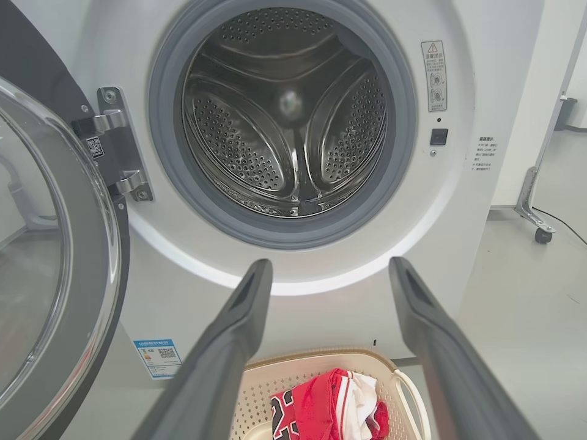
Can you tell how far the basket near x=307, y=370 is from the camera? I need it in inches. Depth: 19.0 inches.
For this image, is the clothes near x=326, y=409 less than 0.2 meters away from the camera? no
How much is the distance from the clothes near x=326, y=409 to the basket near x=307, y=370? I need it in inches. Approximately 2.8 inches.
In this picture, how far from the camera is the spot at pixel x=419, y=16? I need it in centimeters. 33.8 centimeters.
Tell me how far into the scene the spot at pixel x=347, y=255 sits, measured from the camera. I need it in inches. That's 19.7 inches.
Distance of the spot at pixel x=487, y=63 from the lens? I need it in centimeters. Roughly 33.9 centimeters from the viewpoint.
